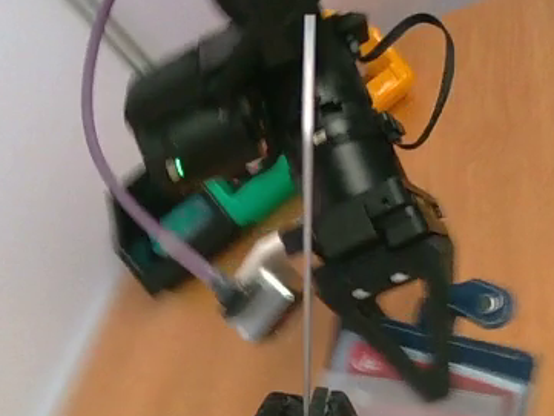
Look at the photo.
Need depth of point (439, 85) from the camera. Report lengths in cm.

61.7

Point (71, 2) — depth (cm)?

85.8

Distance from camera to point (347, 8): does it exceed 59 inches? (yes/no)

no

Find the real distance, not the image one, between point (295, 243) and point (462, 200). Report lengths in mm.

253

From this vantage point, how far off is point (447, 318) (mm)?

283

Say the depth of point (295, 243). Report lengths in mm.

286

